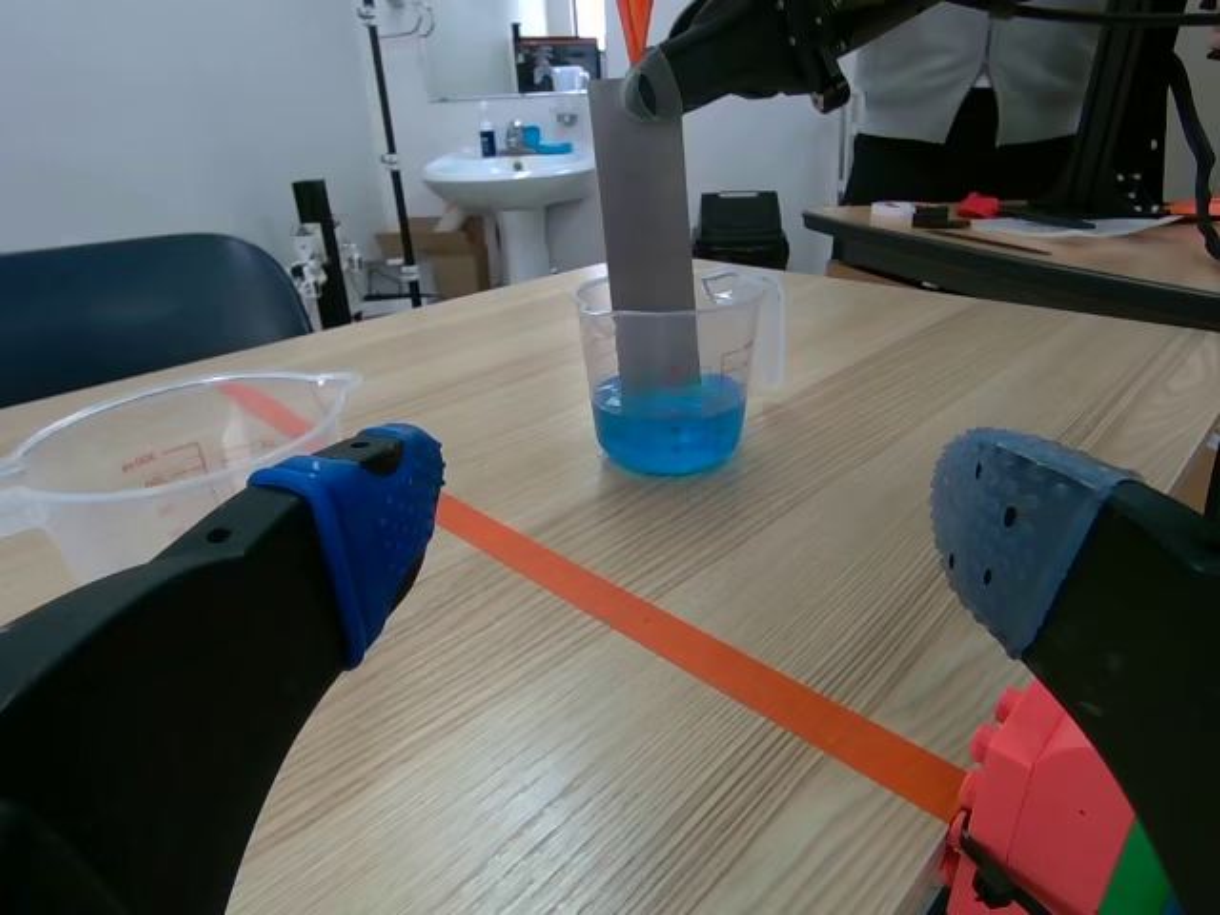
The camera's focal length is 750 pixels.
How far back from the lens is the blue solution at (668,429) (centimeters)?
35.9 centimeters
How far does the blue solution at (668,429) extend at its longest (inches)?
2.9 inches
